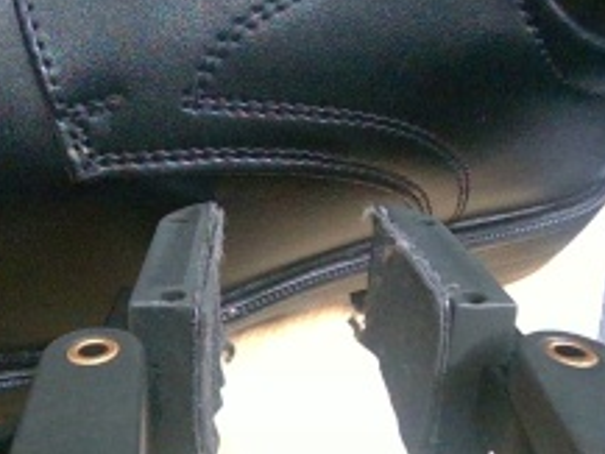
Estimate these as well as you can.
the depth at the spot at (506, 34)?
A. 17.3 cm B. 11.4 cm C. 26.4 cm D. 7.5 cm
B. 11.4 cm
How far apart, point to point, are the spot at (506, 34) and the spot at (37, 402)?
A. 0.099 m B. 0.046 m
A. 0.099 m
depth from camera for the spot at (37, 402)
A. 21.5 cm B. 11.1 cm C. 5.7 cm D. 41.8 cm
C. 5.7 cm
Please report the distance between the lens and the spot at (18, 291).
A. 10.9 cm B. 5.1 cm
A. 10.9 cm
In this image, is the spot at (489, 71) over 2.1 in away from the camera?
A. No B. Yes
B. Yes
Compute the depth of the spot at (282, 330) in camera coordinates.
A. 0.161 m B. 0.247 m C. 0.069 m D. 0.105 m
A. 0.161 m
